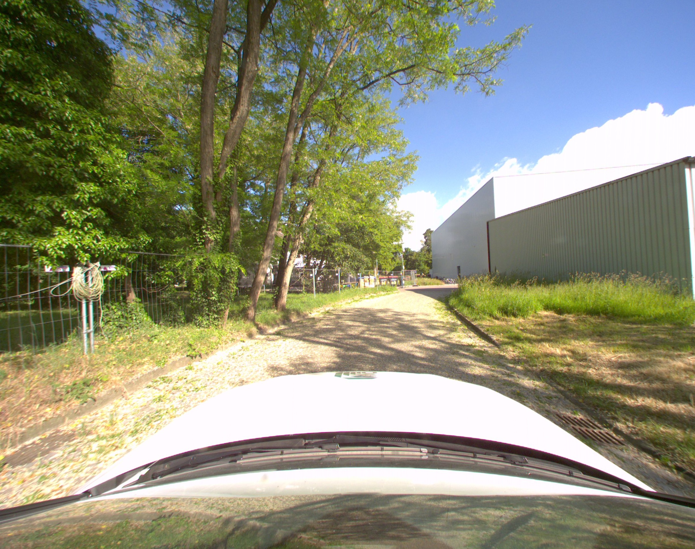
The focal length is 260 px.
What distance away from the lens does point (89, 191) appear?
382 cm

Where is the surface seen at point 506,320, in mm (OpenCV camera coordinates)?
(4454, 1358, 7501)

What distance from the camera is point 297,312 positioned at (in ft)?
34.2

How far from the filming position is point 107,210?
4.77m

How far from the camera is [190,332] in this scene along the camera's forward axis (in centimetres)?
597

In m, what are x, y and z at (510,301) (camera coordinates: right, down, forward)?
(4.97, 0.89, 8.17)

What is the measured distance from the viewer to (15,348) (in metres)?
5.51

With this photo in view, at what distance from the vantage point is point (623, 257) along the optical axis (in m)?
9.61

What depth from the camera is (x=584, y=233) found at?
37.4ft

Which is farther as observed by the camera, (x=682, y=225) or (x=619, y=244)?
(x=619, y=244)

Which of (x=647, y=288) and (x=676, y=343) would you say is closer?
(x=676, y=343)

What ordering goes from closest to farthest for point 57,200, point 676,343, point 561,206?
point 57,200 → point 676,343 → point 561,206

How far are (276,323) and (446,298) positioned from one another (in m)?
10.6

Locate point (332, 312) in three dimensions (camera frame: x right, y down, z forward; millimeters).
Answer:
(-849, 1690, 11246)

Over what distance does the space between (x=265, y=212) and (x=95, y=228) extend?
14.5ft

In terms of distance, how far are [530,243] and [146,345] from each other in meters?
18.3

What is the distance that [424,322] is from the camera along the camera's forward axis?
8.25 meters

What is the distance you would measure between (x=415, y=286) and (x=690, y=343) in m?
28.3

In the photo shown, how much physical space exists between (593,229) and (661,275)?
4.44 metres

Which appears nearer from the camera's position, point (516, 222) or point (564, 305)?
point (564, 305)

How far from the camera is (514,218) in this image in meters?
17.4

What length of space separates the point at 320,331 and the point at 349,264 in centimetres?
1096

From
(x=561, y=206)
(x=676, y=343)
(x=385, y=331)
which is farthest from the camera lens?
(x=561, y=206)
